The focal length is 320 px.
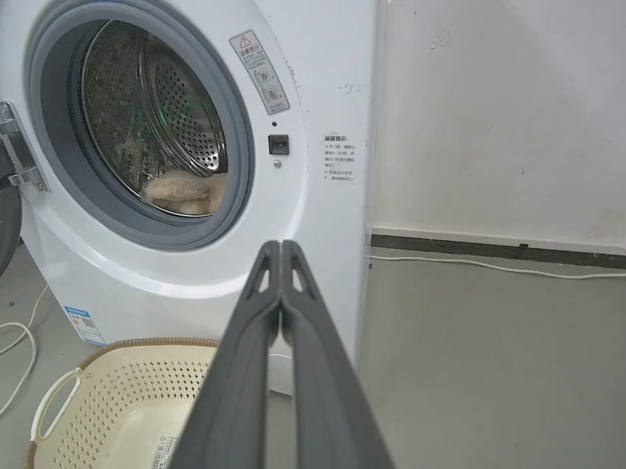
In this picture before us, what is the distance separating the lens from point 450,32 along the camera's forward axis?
28.72 inches

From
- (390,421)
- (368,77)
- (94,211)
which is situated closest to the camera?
(368,77)

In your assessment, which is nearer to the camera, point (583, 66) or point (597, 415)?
point (597, 415)

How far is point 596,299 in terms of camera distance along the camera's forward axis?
83.3 centimetres

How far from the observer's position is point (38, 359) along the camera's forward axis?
68.6 centimetres

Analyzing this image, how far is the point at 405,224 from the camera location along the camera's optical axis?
965mm

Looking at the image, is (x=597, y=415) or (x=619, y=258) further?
(x=619, y=258)

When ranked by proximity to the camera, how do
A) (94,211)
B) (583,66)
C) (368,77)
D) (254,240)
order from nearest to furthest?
(368,77) → (254,240) → (94,211) → (583,66)

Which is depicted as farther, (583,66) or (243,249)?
(583,66)

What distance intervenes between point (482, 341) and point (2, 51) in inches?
39.29

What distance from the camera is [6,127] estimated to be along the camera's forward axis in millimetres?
438

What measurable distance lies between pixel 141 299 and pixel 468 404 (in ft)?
2.108

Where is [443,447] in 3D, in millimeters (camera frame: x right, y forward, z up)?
(224, 551, -367)

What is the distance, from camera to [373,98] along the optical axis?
0.324m

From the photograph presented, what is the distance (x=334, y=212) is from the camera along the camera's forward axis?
383 mm

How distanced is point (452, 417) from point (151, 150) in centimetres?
76.3

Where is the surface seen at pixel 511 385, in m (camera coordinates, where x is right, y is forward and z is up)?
(0.387, 0.648, -0.297)

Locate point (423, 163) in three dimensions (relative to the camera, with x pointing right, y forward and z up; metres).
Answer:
(0.281, 0.880, 0.185)

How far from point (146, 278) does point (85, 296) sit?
6.92 inches

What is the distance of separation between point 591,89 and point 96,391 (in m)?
1.135

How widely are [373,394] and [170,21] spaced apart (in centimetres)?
67.7

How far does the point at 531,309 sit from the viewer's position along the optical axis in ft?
2.654

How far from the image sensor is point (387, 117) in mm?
836
